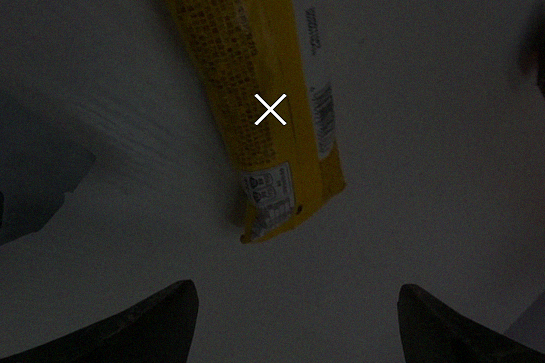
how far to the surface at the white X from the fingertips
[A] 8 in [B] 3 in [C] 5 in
B
